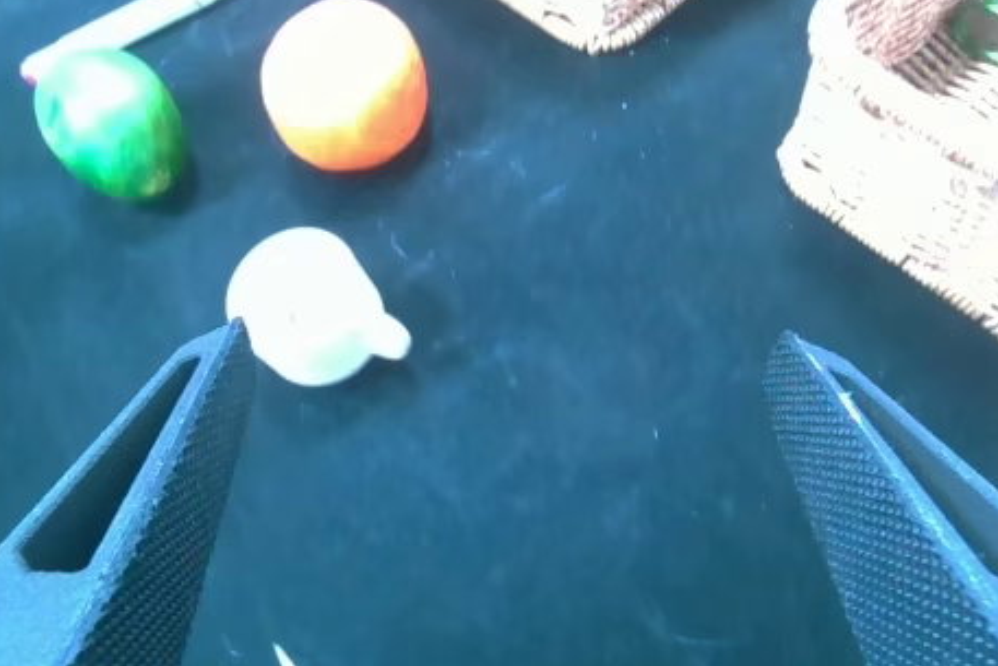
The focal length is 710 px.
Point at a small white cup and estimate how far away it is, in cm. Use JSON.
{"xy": [302, 293], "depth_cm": 27.5}
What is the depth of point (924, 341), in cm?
24.8
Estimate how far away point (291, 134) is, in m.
0.311
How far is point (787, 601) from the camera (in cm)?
23.1
